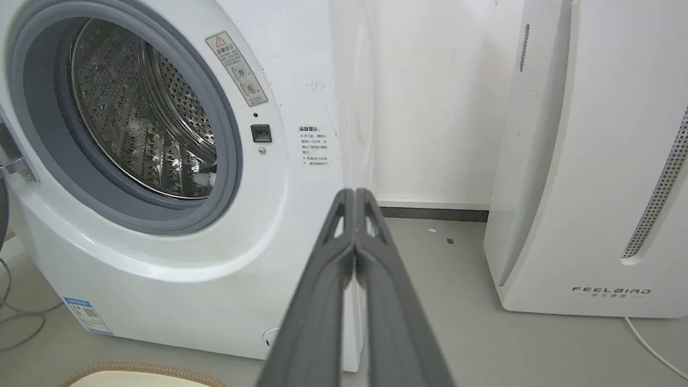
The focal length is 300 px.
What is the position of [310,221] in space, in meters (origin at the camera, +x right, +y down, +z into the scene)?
(-0.042, 0.035, 0.392)

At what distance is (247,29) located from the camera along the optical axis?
0.28 meters

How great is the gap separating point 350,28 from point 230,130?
189 mm

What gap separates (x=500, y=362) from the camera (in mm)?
582

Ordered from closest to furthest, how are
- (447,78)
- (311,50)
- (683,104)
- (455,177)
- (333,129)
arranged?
(311,50) → (333,129) → (683,104) → (447,78) → (455,177)

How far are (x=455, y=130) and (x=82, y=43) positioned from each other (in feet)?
2.63

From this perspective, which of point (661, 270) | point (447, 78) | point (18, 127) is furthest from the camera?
point (447, 78)

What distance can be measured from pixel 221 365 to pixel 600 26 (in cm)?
83.8

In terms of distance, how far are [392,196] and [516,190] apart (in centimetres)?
43.8

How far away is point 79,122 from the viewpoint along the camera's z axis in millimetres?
496

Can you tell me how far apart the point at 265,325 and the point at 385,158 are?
566 mm

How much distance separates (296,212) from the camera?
0.39m

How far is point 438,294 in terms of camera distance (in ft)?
2.40

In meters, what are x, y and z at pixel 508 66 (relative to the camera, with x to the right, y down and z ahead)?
(0.402, -0.311, 0.714)

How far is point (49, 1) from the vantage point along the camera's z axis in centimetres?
32.1

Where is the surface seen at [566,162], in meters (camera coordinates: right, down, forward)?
(0.342, -0.047, 0.453)

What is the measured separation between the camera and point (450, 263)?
2.671 ft

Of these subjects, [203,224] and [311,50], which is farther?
[203,224]

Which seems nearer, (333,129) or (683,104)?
(333,129)

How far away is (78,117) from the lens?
491 millimetres

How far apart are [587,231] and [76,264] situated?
89.9cm

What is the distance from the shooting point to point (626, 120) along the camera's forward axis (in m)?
0.41

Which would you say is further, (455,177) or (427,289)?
(455,177)
